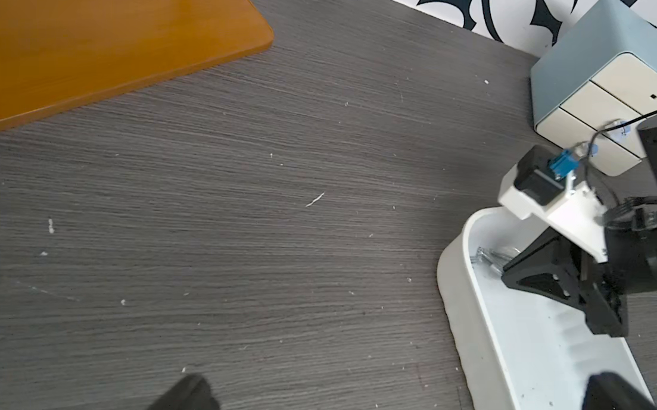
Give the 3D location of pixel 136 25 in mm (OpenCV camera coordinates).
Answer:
(-169, -153, 381)

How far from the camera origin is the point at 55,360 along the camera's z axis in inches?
10.75

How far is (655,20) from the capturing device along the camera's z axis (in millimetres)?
657

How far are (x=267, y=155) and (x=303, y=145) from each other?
0.039 m

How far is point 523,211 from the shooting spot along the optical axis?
0.943ft

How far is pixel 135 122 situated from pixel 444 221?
302 mm

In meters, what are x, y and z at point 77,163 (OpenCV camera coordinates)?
(-0.180, -0.030, 0.325)

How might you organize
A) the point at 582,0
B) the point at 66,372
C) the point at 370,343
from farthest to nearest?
the point at 582,0 > the point at 370,343 > the point at 66,372

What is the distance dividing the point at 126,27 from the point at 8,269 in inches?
8.20

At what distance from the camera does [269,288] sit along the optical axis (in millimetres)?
331

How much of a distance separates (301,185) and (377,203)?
0.079 meters

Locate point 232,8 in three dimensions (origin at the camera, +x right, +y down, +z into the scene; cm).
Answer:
(-9.8, -19.7, 43.2)

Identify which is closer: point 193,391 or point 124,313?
point 193,391

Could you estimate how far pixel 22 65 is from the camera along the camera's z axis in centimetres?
33.2

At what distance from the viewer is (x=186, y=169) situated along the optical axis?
35.0 centimetres

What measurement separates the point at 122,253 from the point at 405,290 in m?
0.228

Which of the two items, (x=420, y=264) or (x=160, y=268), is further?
(x=420, y=264)

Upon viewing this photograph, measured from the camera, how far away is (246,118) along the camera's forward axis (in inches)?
15.44

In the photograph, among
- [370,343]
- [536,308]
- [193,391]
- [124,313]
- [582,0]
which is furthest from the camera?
[582,0]

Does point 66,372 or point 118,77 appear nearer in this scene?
point 66,372

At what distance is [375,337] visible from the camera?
1.123 feet

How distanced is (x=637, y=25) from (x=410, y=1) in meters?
0.327

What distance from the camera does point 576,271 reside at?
0.289m
